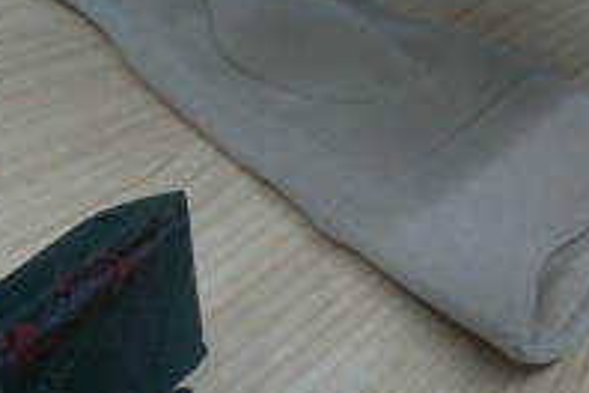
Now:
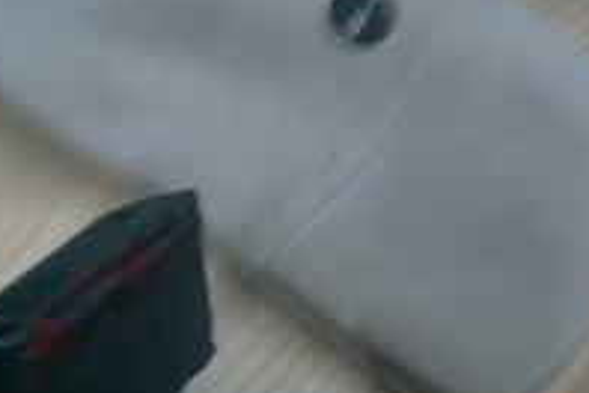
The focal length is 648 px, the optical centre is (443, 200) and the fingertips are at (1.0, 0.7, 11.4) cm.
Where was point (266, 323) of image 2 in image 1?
[343, 261]
